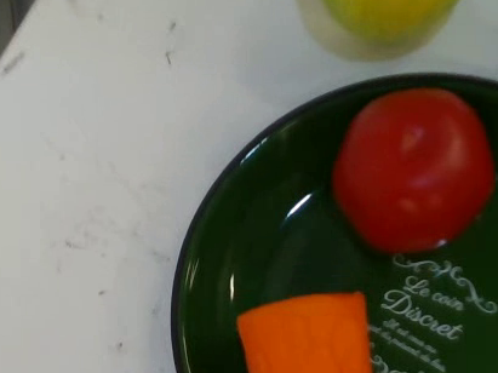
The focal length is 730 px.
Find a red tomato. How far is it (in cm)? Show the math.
Position in the image: (413, 168)
Edges: (341, 205), (485, 133)
Apparent span = √((485 - 341)² + (205 - 133)²) = 161 px
True span ≈ 6.9 cm
Distance from the camera = focal length · true span / apparent span = 730 · 6.9 / 161 = 31.3 cm
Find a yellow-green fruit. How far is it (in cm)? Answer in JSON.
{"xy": [381, 13], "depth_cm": 34.6}
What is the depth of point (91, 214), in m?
0.406
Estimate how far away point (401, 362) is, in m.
0.349
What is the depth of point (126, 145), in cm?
41.2
